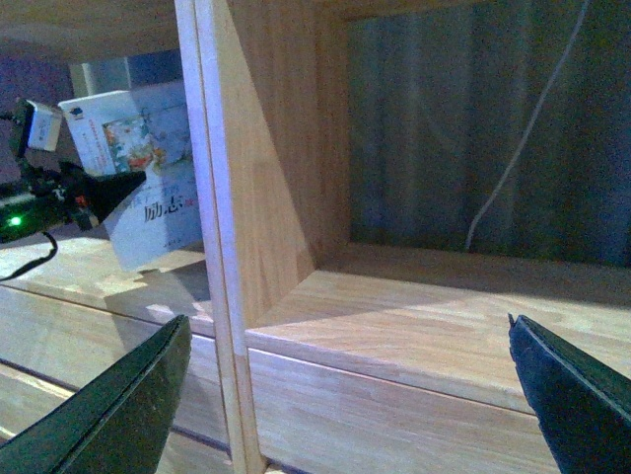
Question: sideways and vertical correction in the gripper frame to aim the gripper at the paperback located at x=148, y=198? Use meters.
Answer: Left: 0.214 meters, then down: 0.126 meters

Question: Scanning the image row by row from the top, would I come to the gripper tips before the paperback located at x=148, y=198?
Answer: No

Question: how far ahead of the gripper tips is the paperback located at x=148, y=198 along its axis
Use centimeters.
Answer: 36.4 centimeters

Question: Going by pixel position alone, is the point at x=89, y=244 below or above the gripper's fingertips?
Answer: Above

